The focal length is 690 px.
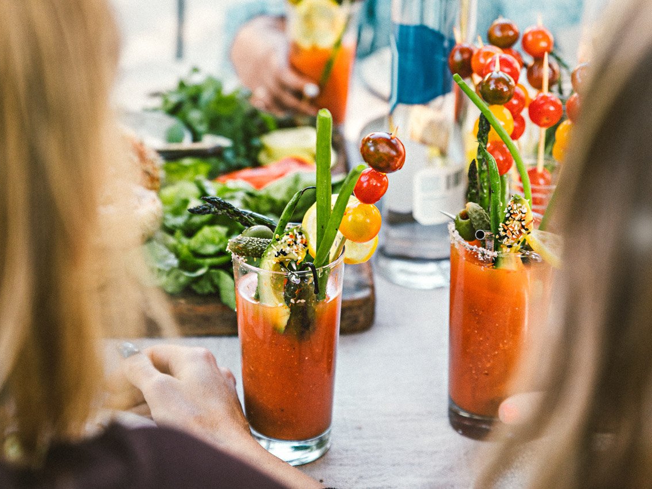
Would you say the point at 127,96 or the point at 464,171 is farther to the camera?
the point at 127,96

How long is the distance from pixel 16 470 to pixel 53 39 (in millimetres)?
281

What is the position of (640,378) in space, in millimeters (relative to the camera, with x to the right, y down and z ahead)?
(183, 78, 406)

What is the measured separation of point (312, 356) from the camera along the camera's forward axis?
0.69 metres

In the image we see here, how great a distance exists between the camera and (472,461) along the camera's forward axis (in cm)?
73

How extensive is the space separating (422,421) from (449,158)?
0.50 m

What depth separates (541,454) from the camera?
44cm

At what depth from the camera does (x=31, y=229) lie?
45 cm

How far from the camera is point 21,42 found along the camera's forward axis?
0.42 metres

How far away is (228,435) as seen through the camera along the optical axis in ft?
2.21

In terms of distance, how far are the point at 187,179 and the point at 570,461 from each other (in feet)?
3.21

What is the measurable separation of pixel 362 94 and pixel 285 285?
1250 mm

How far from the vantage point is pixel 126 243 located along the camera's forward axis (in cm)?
63

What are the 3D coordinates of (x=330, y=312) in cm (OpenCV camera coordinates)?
(0, 7, 69)

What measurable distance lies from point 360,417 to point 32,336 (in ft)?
1.42

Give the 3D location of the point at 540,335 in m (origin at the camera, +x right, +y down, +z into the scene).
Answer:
(0.20, 0.08, 0.63)

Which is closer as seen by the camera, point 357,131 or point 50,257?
point 50,257

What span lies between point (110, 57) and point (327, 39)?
1226 millimetres

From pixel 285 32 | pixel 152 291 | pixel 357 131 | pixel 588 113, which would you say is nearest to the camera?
pixel 588 113

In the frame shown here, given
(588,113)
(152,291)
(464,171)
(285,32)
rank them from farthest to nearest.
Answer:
(285,32), (464,171), (152,291), (588,113)

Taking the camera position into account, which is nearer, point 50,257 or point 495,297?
point 50,257

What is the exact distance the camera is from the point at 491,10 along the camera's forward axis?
2.01 meters

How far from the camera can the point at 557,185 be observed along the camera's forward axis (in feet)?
1.63
